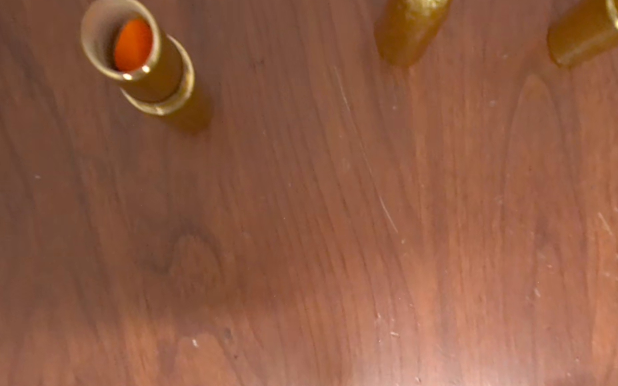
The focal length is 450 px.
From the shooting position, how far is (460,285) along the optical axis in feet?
0.550

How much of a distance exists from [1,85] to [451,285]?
6.61 inches

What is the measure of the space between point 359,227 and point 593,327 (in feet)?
0.348

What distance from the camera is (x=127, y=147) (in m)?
0.169

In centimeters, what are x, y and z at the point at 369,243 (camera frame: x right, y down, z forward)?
(2.3, 1.9, 16.8)

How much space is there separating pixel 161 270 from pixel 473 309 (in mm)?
119

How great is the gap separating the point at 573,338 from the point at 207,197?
15.4cm

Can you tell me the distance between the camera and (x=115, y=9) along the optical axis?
11.0cm

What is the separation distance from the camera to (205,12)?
0.171 metres

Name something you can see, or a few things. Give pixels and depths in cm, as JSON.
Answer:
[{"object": "gold cap", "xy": [411, 12], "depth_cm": 14.0}]

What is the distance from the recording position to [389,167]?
0.170 meters

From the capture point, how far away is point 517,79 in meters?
0.172

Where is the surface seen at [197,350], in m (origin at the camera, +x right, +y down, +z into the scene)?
(-0.041, 0.055, 0.166)

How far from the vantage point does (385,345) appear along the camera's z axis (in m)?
0.166

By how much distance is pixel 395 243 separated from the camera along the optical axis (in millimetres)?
168
